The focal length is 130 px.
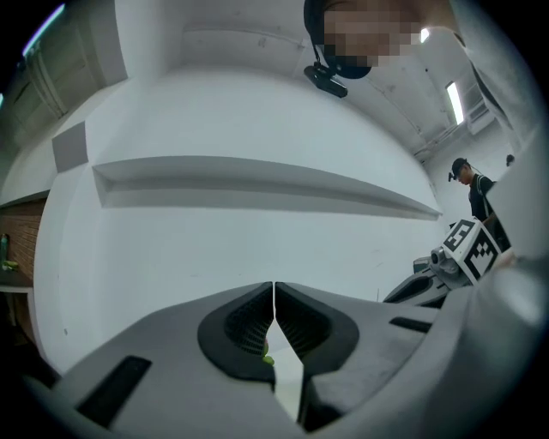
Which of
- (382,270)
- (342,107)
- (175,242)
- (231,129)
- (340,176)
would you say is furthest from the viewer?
(342,107)

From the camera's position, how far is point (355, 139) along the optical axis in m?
0.913

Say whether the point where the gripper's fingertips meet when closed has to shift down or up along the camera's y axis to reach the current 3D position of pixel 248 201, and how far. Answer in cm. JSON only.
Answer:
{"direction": "up", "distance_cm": 13.8}

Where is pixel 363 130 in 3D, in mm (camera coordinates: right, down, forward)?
(995, -988, 1103)

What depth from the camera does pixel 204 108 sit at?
535mm

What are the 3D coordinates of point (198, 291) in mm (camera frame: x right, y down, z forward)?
(-292, 283, 426)

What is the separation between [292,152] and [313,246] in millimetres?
479

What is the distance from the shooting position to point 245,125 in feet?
1.835

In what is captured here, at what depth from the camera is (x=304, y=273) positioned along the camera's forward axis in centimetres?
57.6

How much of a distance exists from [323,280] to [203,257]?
56.5 cm

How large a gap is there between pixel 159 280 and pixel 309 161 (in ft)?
2.778

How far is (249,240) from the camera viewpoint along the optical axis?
0.553 metres

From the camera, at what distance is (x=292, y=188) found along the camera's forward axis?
2.351 feet

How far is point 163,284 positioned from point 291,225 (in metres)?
0.622

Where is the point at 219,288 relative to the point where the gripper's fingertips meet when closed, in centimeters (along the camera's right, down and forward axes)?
(-22.2, 21.9, 34.4)

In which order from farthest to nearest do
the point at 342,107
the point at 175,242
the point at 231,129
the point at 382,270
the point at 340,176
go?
the point at 342,107
the point at 382,270
the point at 340,176
the point at 231,129
the point at 175,242

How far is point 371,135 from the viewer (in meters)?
1.160

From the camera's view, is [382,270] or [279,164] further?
[382,270]

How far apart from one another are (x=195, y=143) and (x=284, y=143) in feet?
1.339

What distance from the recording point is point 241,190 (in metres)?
0.618

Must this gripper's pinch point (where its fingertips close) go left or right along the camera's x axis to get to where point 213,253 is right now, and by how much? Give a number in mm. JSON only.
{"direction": "left", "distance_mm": 254}

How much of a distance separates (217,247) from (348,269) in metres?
0.698

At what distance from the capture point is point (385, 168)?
93.7cm

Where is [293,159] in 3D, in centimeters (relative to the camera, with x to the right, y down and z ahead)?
(9.3, -28.1, 56.5)

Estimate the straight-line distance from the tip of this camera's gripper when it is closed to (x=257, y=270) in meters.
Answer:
0.449

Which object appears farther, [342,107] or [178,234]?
[342,107]

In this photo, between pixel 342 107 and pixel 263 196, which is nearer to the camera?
pixel 263 196
